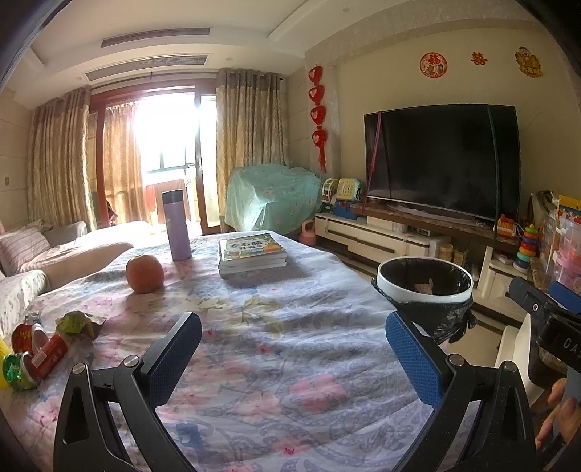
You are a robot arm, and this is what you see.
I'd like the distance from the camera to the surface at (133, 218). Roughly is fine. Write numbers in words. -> two hundred eighty-seven centimetres
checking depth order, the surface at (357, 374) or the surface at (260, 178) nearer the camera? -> the surface at (357, 374)
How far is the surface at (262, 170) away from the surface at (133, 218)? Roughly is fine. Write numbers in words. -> two hundred twenty-eight centimetres
